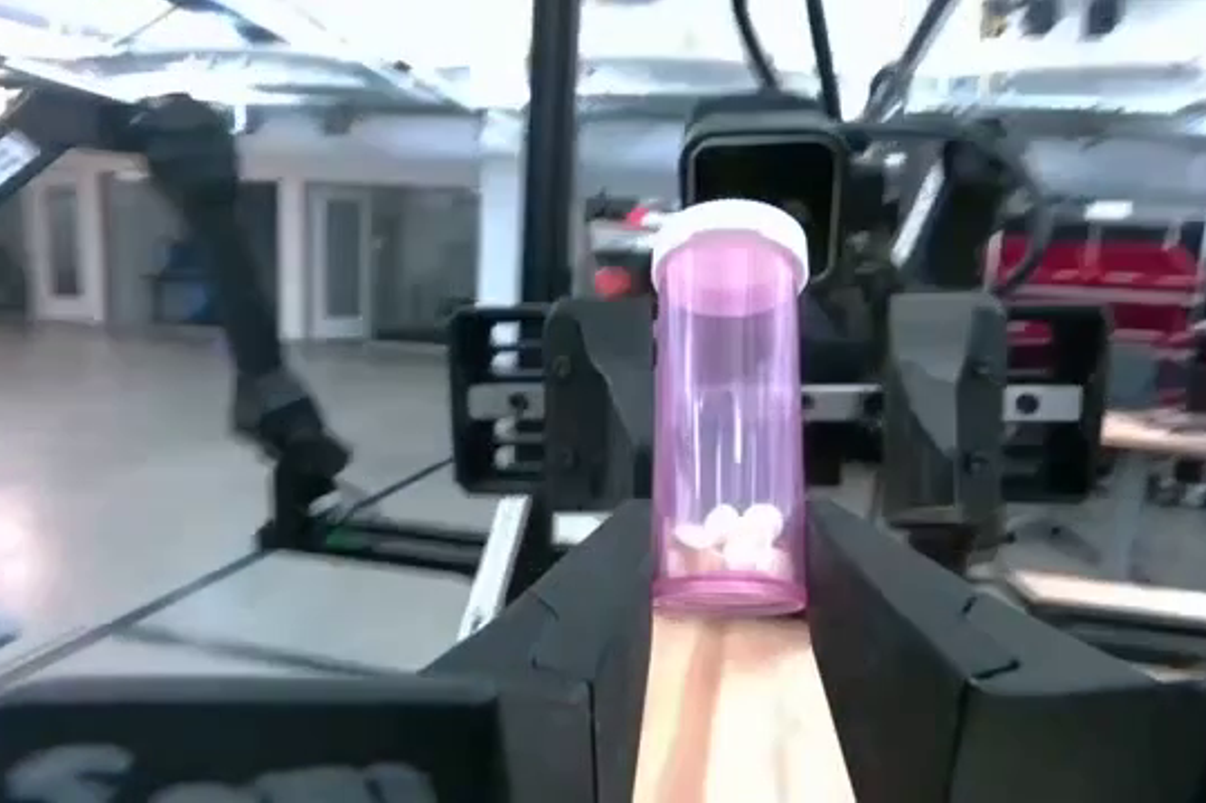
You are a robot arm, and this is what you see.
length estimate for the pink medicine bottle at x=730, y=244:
0.065 meters
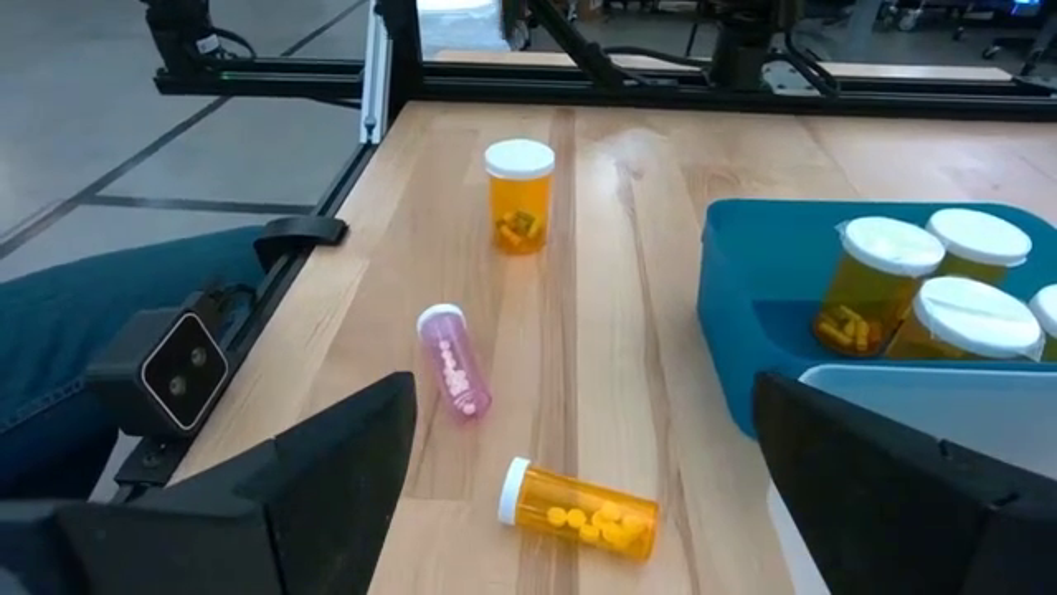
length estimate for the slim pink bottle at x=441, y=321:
0.065 meters
